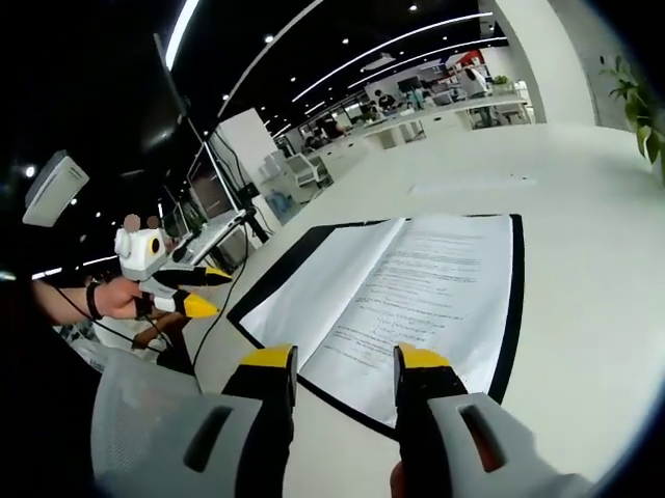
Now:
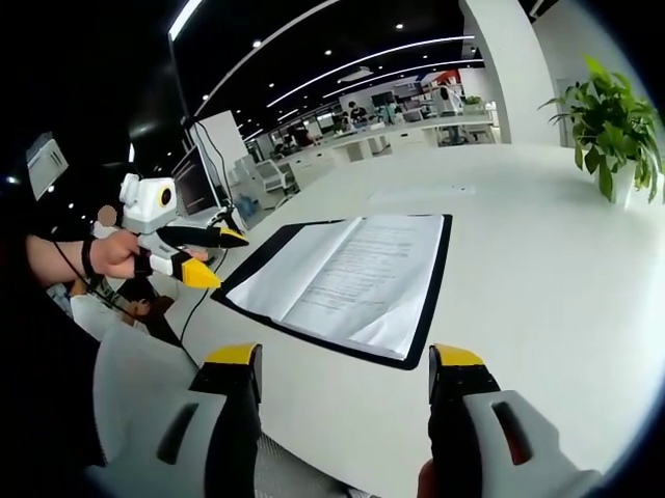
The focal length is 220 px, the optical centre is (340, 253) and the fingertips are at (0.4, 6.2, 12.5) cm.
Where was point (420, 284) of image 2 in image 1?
[497, 315]
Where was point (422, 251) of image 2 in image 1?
[493, 269]
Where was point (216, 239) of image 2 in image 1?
[203, 278]
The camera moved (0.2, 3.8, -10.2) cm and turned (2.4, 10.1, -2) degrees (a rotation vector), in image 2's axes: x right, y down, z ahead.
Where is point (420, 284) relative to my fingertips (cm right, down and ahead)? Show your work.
Same point in image 1: (497, 315)
Lens distortion: too large to triangulate
Depth by eye ≈ 26.9 cm
Right of the camera ≈ 10.2 cm
Down from the camera ≈ 4.0 cm
Offset = (right, down, depth) - fingertips = (10.2, 4.0, 26.9) - (0.4, 6.2, 12.5) = (9.8, -2.2, 14.4) cm
Between the fingers? no
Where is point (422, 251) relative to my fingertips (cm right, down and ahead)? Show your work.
Same point in image 1: (493, 269)
Lens distortion: too large to triangulate
Depth by eye ≈ 32.9 cm
Right of the camera ≈ 12.8 cm
Down from the camera ≈ -0.3 cm
Offset = (right, down, depth) - fingertips = (12.8, -0.3, 32.9) - (0.4, 6.2, 12.5) = (12.4, -6.5, 20.4) cm
Between the fingers? no
